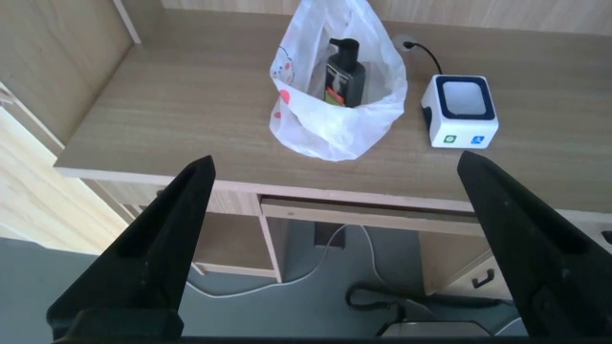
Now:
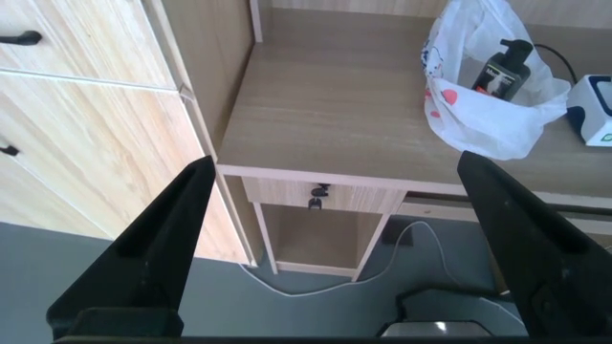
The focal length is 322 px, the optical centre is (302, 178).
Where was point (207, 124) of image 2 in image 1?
[51, 126]
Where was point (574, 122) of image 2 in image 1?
[427, 123]
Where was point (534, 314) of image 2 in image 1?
on the gripper
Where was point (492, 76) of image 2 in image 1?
[333, 76]
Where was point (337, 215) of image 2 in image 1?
hidden
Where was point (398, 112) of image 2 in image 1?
[254, 113]
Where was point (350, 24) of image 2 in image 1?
[237, 25]
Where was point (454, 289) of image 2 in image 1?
[381, 290]
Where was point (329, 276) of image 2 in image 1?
[256, 277]
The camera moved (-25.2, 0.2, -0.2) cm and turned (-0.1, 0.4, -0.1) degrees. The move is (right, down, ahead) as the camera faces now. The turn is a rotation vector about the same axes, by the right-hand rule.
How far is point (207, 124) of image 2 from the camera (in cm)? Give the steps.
Same point in image 1: (51, 126)
Lens distortion: small
With the camera's turn undone = (51, 126) rotated by (0.1, -0.4, 0.1) degrees = (47, 125)
Disparity in x = 47 - 207 = -160 px
Pixels from centre = 47 - 302 = -255 px
Depth = (focal length * move right - pixels from centre * move ahead) / disparity = (322 * (-25.2) - (-255) * (-0.2)) / (-160) = (-8114.4 - 51) / (-160) = -8165.4 / (-160) = 51.0 cm
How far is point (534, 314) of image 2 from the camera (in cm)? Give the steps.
Same point in image 1: it moves with the camera, so can't triangulate
Depth ≈ 8.6 cm
